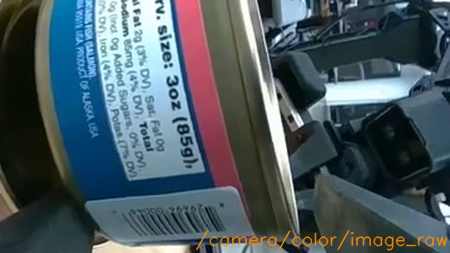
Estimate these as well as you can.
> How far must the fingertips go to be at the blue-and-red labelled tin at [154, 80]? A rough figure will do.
5 centimetres
